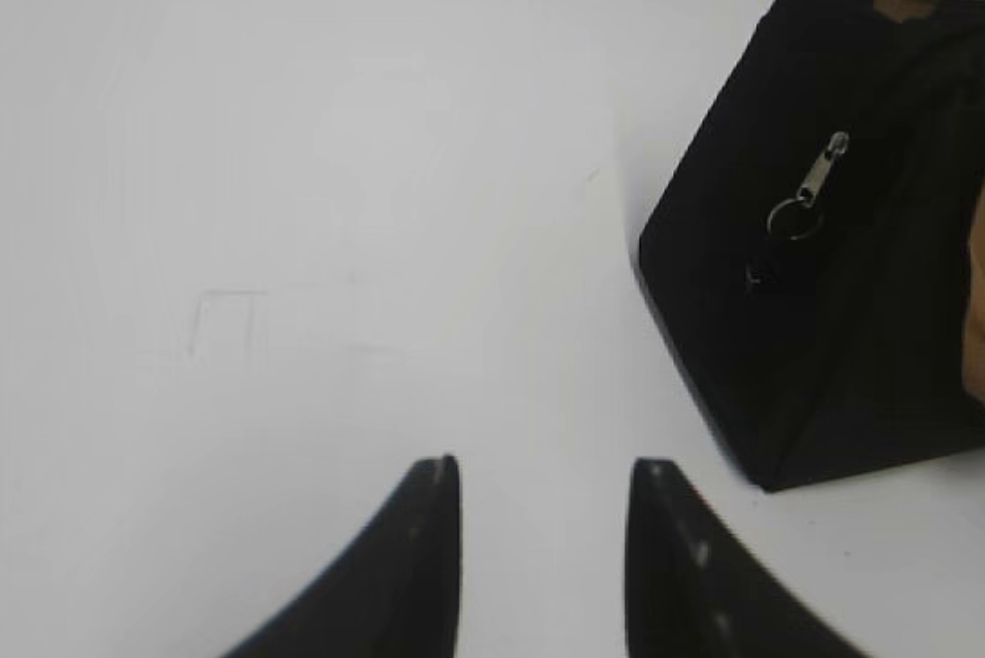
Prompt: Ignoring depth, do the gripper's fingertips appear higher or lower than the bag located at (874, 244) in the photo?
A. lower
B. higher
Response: A.

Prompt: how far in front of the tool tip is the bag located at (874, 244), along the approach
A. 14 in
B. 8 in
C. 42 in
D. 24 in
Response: B.

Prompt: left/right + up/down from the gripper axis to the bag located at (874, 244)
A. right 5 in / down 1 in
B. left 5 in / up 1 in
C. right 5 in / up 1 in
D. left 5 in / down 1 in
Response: A.

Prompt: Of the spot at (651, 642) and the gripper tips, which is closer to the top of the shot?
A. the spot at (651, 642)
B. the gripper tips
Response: B.

